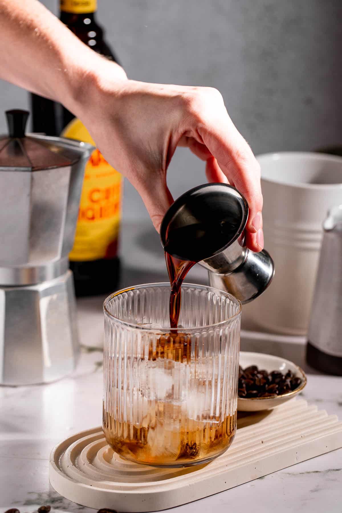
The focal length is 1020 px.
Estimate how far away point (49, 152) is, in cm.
70.2
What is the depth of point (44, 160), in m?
0.690
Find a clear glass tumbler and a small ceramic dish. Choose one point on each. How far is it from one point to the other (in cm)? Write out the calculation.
Clear glass tumbler: pixel (171, 374), depth ~ 56.9 cm
Small ceramic dish: pixel (269, 367), depth ~ 71.0 cm
Offset across the image ~ 7.0 cm
Depth offset = 71.0 - 56.9 = 14.1 cm
Total distance = sqrt(offset across the image**2 + depth offset**2) = sqrt(7.0**2 + 14.1**2) = 15.7 cm
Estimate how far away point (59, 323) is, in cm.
73.6
